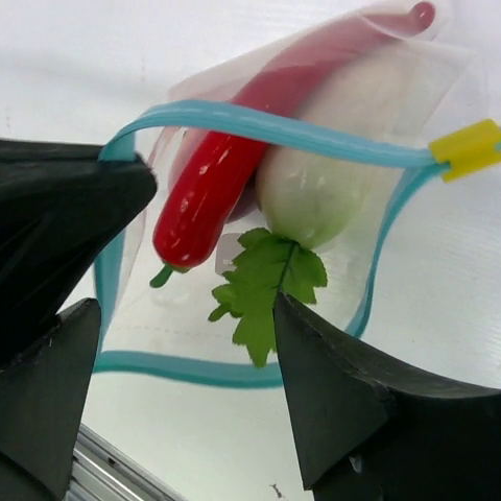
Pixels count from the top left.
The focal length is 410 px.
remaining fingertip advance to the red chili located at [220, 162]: 5 cm
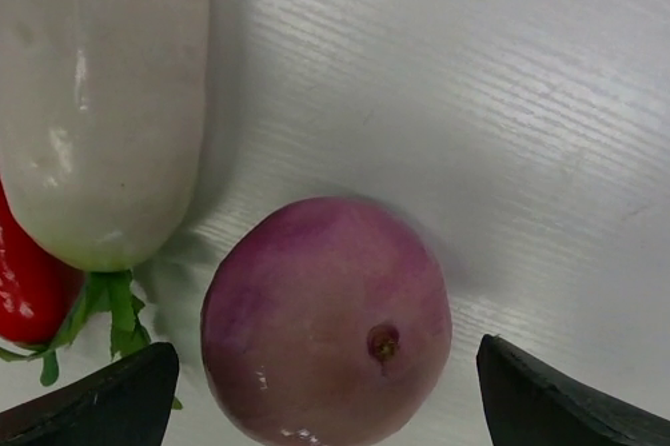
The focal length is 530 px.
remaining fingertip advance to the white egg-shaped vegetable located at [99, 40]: 6 cm
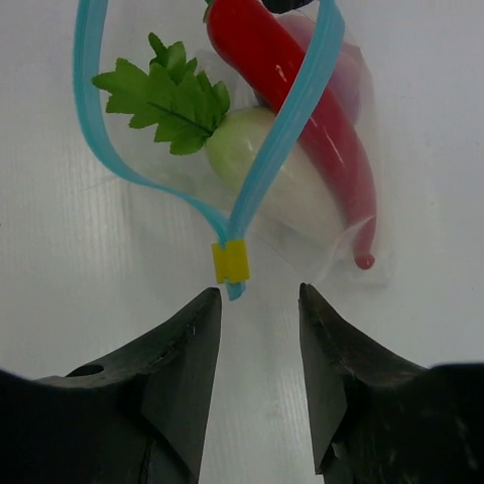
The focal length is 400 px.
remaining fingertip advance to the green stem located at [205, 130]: 10 cm
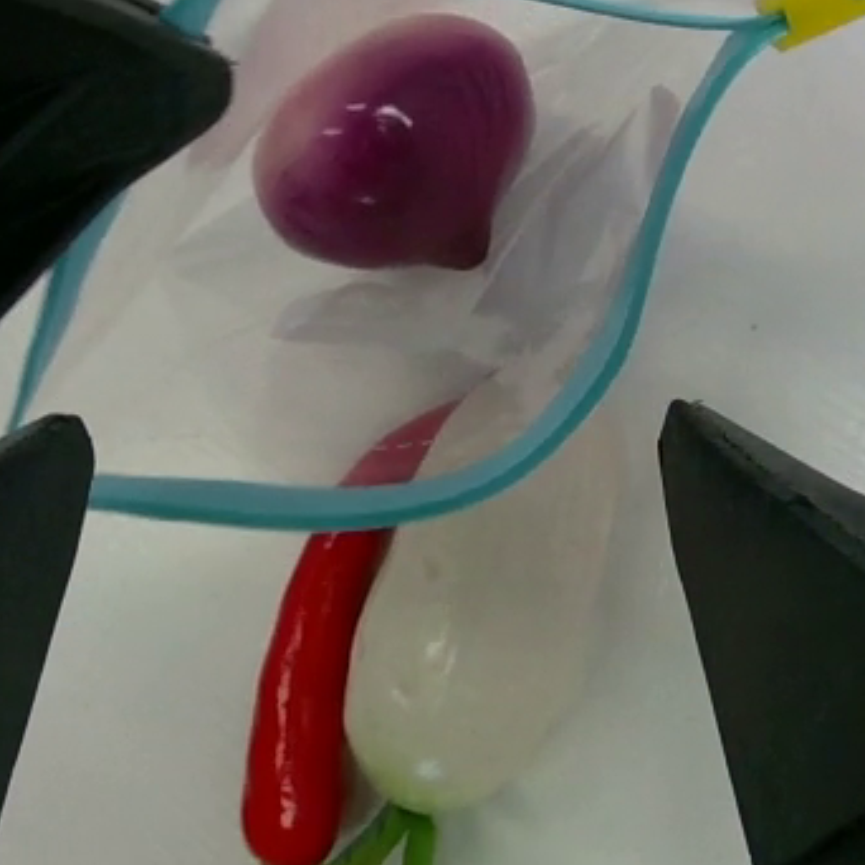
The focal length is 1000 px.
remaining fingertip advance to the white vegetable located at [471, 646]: 2 cm
